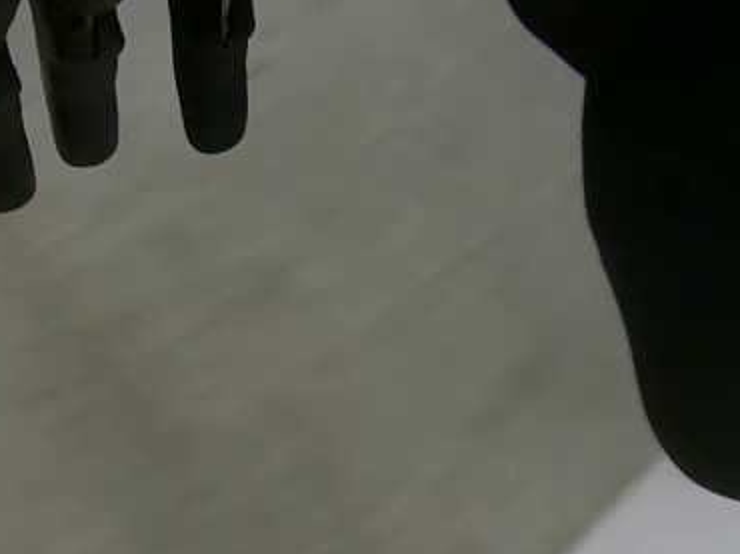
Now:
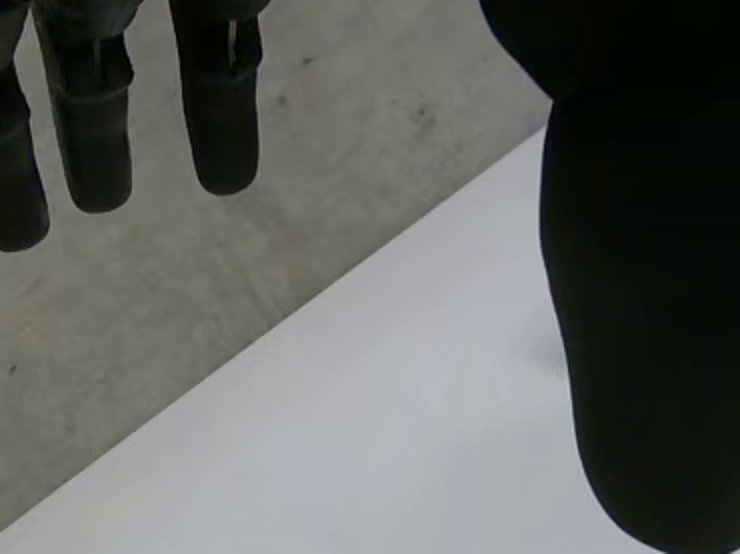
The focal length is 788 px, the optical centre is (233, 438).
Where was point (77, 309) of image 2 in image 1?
out of view
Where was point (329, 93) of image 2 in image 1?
[373, 544]
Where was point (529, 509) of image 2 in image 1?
out of view
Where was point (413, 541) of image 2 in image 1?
out of view
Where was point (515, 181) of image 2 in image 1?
out of view
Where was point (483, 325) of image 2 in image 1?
out of view
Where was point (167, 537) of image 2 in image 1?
out of view
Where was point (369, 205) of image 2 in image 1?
out of view
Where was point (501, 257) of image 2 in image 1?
out of view
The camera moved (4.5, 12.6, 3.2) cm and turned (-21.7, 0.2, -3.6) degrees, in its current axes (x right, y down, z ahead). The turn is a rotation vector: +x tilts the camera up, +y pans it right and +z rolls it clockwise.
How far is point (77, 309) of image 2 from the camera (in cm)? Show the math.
Same point in image 1: out of view, so can't triangulate
Depth ≈ 62.7 cm
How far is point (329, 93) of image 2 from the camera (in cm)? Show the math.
Same point in image 1: (373, 544)
Lens distortion: small
With the camera's turn undone = (373, 544) rotated by (21.7, -0.2, 3.6) degrees = (375, 250)
Parallax in y = 250 - 93 = 157 px
Pixels from centre = 250 - 438 = -188 px
Depth = (focal length · move down - pixels from centre · move ahead) / parallax = (788 · 12.6 - (-188) · 3.2) / 157 = (9928.8 - (-601.6)) / 157 = 10530.4 / 157 = 67.1 cm
